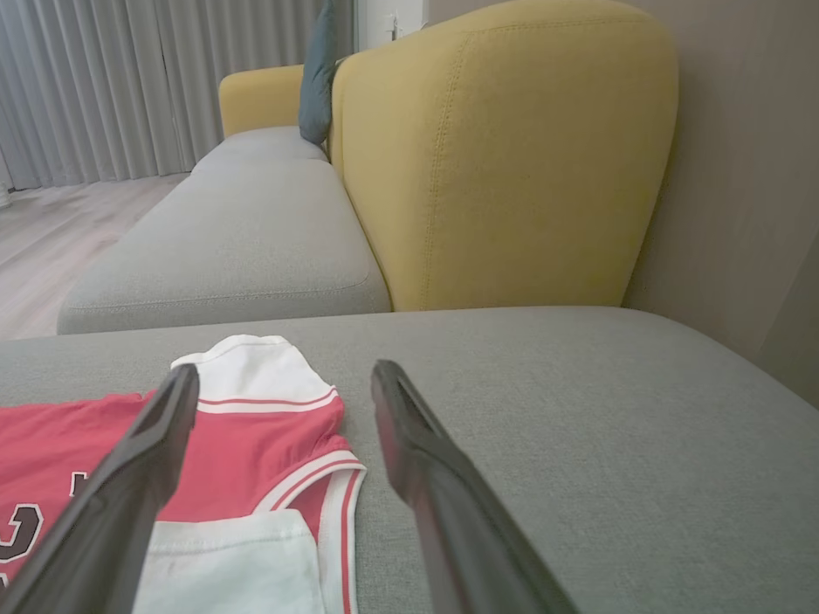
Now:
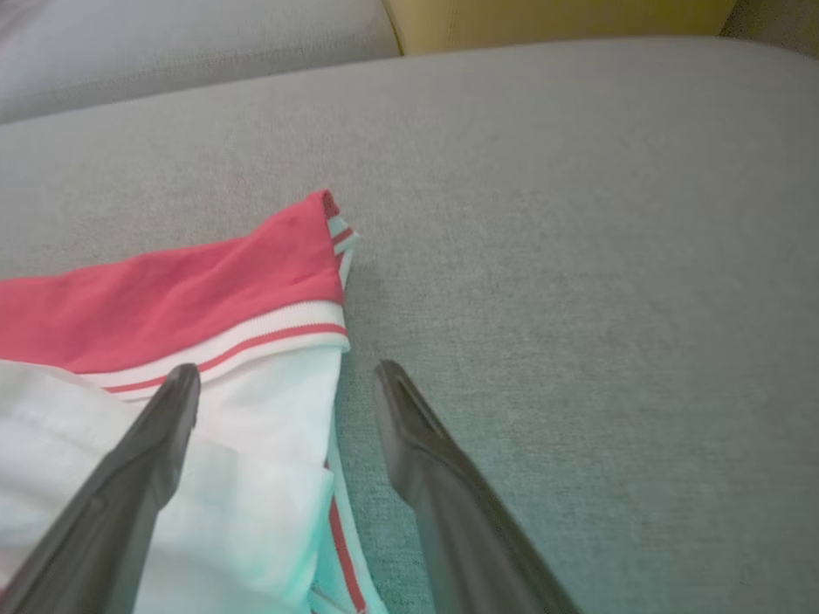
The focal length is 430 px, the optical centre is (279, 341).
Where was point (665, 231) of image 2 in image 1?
[568, 467]
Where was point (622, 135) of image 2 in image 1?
[540, 393]
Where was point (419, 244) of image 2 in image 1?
hidden
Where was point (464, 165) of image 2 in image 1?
[436, 410]
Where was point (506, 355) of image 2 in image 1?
hidden
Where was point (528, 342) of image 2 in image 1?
hidden
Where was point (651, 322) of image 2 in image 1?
[560, 532]
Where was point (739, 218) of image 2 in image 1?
[618, 459]
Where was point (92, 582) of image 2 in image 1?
on the gripper
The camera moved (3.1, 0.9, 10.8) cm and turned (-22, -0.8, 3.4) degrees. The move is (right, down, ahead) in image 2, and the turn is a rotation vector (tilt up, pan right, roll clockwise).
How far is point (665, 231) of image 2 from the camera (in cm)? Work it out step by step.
In image 1: (568, 467)
Lens distortion: too large to triangulate
Estimated depth ≈ 18.4 cm
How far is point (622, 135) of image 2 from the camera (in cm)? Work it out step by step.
In image 1: (540, 393)
Lens distortion: too large to triangulate
Estimated depth ≈ 22.8 cm
